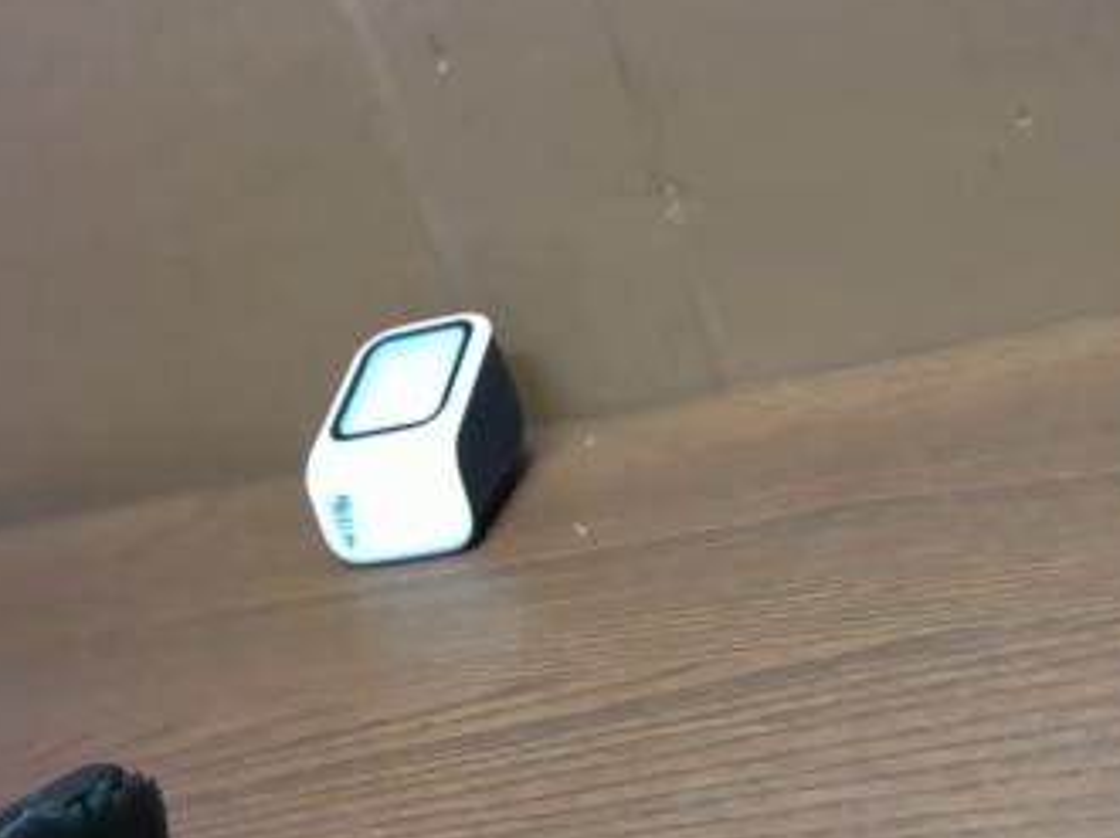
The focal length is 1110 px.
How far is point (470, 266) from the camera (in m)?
0.663
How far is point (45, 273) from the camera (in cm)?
72.5
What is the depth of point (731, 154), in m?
0.601
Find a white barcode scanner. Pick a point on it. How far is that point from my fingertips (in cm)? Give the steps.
Where the fingertips would meet: at (720, 827), depth ≈ 9.5 cm
White barcode scanner: at (412, 473), depth ≈ 55.5 cm
Forward = object depth - fingertip depth = 55.5 - 9.5 = 46.0 cm
Right of the fingertips ≈ -15.6 cm
Down from the fingertips ≈ -0.9 cm
Distance = √(forward² + right² + down²) = √(46.0² + (-15.6)² + (-0.9)²) = 48.6 cm
